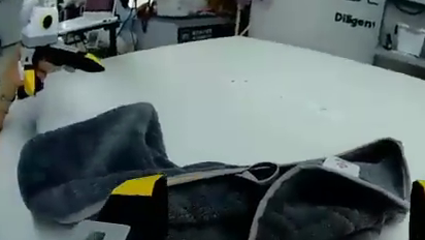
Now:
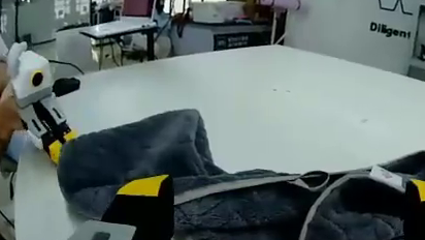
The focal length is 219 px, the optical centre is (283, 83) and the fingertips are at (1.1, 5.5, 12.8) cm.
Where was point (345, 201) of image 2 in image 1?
[298, 193]
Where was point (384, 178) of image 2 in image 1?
[338, 168]
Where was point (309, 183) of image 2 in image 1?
[258, 176]
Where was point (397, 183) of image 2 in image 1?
[353, 173]
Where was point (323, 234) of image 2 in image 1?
[276, 229]
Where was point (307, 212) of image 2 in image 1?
[257, 206]
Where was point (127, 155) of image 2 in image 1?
[80, 153]
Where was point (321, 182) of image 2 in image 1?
[270, 174]
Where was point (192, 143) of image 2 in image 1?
[142, 137]
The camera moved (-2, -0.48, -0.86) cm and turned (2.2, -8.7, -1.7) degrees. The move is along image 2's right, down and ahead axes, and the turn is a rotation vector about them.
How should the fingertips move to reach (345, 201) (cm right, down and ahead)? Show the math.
Same point in image 1: (298, 193)
Lens distortion: too large to triangulate
Depth ≈ 15.9 cm
Right of the camera ≈ 5.1 cm
Down from the camera ≈ 9.8 cm
Offset = (right, down, depth) − fingertips = (5.1, 9.8, 15.9) − (1.1, 5.5, 12.8) = (4.0, 4.3, 3.1) cm
Between the fingers? no
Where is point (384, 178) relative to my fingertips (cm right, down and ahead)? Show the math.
Same point in image 1: (338, 168)
Lens distortion: too large to triangulate
Depth ≈ 16.1 cm
Right of the camera ≈ 8.6 cm
Down from the camera ≈ 8.1 cm
Offset = (right, down, depth) − fingertips = (8.6, 8.1, 16.1) − (1.1, 5.5, 12.8) = (7.5, 2.6, 3.3) cm
Between the fingers? no
